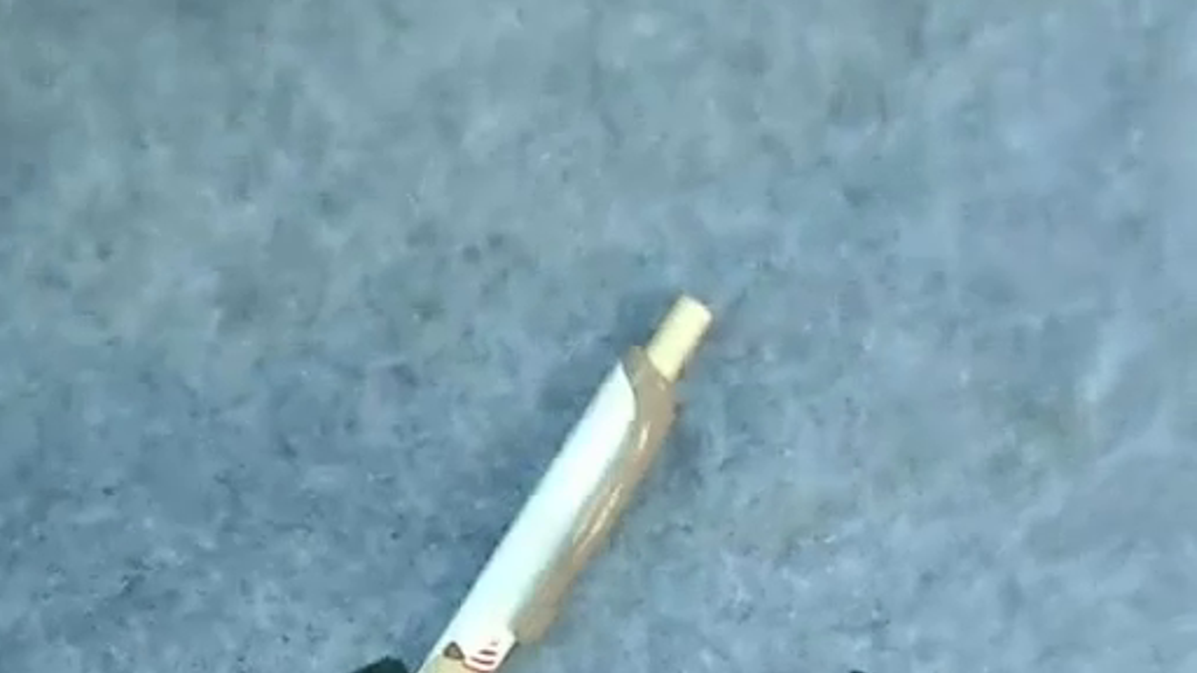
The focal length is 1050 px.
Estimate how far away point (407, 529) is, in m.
0.180
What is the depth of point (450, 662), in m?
0.176
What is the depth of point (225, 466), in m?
0.179
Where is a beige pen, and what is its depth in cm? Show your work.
Location: (587, 484)
Endpoints: (513, 521), (584, 566)
Size in the image = sqrt((584 - 513)**2 + (566 - 521)**2) = 84 px
Physical size ~ 1.4 cm
Depth = focal length * physical size / size in the image = 1050 * 1.4 / 84 = 17.5 cm
